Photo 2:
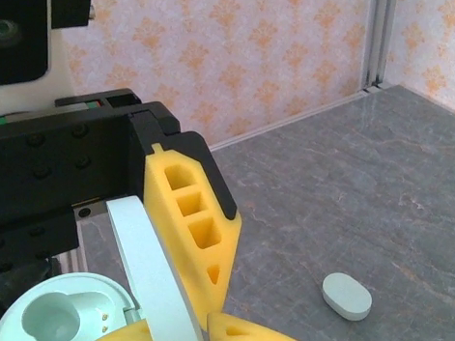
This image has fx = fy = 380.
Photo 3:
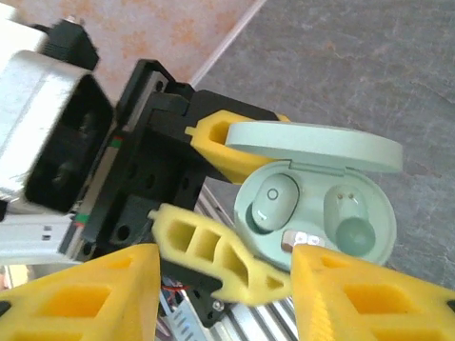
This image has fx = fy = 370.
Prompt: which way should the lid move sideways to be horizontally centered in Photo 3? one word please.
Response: Left.

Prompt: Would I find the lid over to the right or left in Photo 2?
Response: Left.

